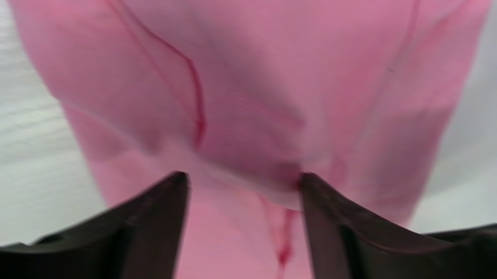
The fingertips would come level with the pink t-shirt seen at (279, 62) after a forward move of 45 millimeters.
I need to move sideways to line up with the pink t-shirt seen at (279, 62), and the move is 17 millimeters right.
